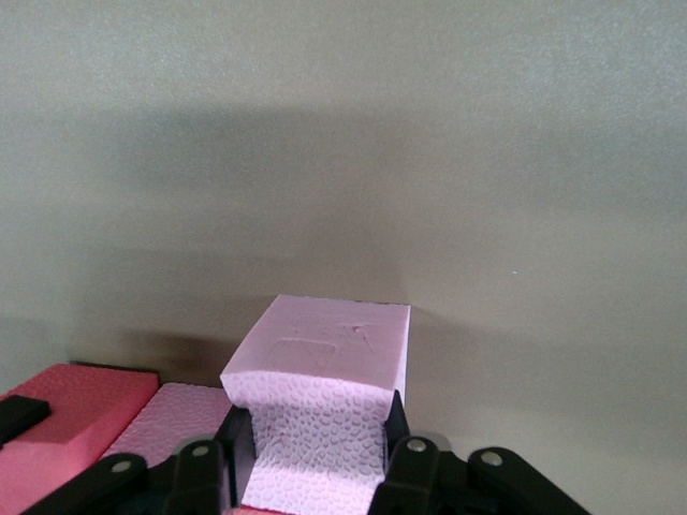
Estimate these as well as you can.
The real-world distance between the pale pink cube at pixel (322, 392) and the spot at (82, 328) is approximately 154 millimeters.
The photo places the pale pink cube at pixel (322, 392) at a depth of 131 millimeters.
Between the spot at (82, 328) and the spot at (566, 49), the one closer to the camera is the spot at (566, 49).
